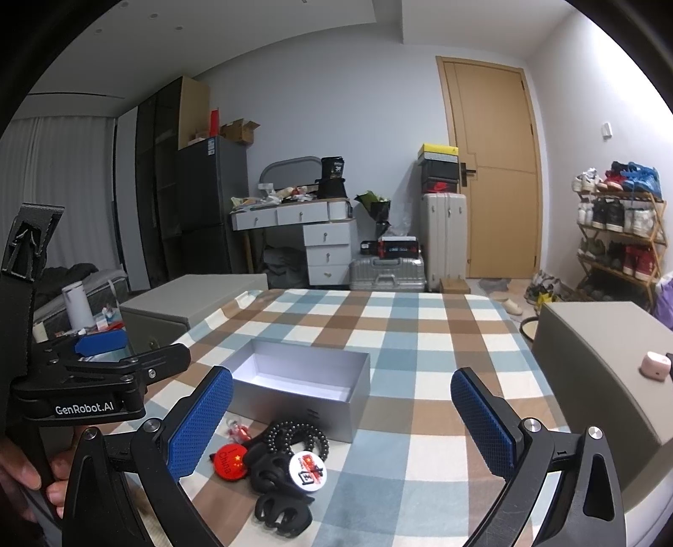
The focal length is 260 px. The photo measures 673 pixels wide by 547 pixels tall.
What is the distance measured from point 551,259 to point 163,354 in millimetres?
2639

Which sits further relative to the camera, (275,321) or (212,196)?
(212,196)

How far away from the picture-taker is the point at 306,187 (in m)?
2.072

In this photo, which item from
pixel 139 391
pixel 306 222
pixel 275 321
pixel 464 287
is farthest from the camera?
pixel 306 222

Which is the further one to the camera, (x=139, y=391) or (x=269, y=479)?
(x=269, y=479)

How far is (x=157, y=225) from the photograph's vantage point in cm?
223.7

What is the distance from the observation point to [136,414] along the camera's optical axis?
8.0 centimetres

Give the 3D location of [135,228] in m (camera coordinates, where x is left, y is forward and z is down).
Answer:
(2.296, 2.302, -0.558)

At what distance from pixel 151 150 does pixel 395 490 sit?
3.130 m

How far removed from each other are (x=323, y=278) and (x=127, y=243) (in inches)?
97.47

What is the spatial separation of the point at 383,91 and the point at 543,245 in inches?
79.54

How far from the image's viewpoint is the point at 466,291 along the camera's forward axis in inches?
56.01

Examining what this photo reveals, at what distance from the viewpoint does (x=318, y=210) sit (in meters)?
1.813

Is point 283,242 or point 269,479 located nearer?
point 269,479

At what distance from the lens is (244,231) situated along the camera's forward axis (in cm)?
221.2

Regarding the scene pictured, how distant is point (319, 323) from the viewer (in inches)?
21.86

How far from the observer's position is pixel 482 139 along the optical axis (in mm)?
1805

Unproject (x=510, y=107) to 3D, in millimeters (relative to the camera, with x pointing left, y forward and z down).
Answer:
(-1559, 1627, -1568)

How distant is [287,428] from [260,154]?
250.7cm

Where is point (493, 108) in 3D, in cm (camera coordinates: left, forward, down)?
(-138.3, 168.2, -152.6)

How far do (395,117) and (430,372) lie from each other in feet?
7.232

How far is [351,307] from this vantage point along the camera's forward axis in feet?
2.052

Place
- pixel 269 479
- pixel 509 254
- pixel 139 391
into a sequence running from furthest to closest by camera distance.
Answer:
pixel 509 254 > pixel 269 479 > pixel 139 391
